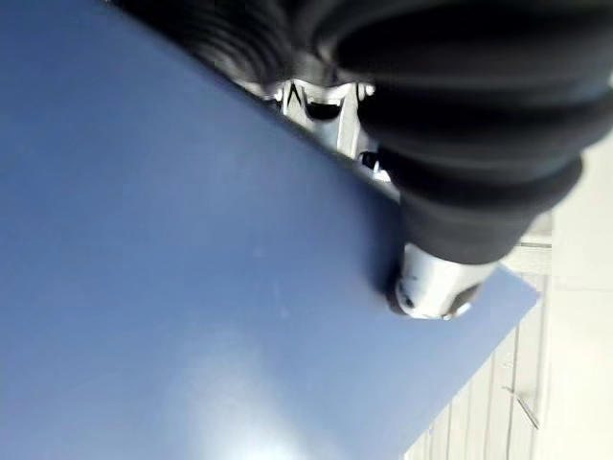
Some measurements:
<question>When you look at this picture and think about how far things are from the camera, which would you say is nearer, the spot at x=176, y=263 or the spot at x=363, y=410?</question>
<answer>the spot at x=176, y=263</answer>
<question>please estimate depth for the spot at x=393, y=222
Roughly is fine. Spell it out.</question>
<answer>three inches</answer>
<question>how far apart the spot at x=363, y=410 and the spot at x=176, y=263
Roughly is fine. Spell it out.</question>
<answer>four inches</answer>
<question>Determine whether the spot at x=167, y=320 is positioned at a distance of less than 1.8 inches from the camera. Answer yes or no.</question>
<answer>no</answer>
